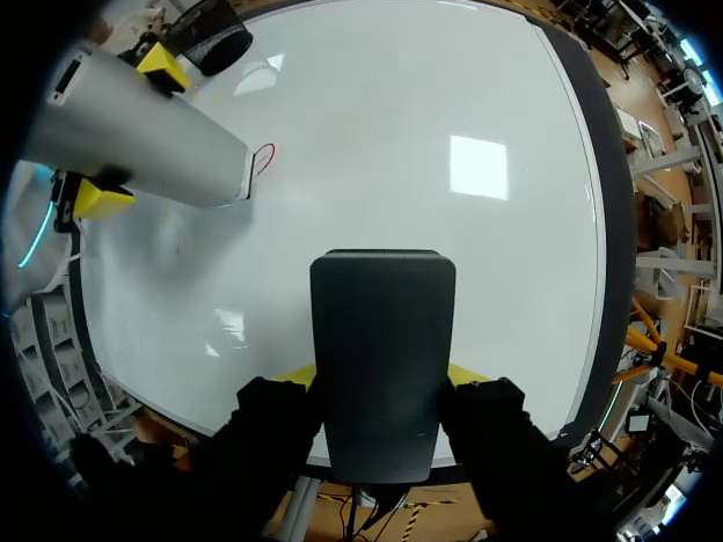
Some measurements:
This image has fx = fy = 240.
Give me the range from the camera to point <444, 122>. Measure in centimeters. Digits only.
17.1

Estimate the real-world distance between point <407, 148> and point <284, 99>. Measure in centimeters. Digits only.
13.1

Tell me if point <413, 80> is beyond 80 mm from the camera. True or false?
true

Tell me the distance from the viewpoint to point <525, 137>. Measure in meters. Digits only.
0.163

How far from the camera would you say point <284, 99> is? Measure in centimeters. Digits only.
18.4

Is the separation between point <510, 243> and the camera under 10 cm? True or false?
false

